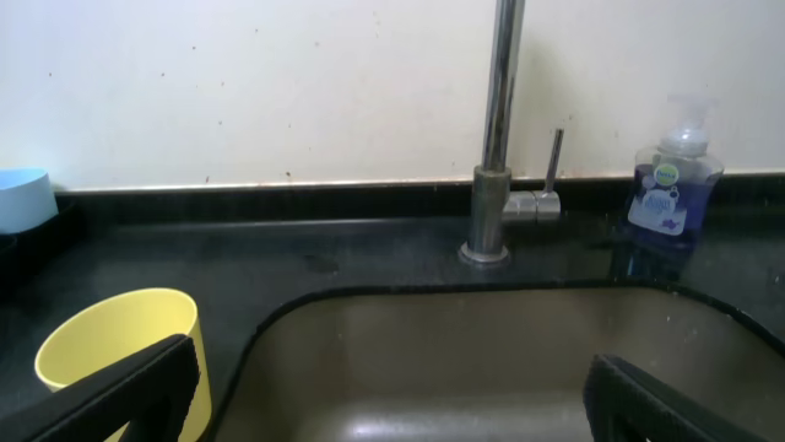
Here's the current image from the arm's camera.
In the left-right direction, the soap bottle near (x=677, y=171) is displaced from the claw by 28 cm to the right.
Ignoring sideways offset, the yellow cup near (x=140, y=317) is ahead of the fingertips along the tool axis by 12 cm.
The estimated depth of the soap bottle near (x=677, y=171) from the camera is 40 cm.
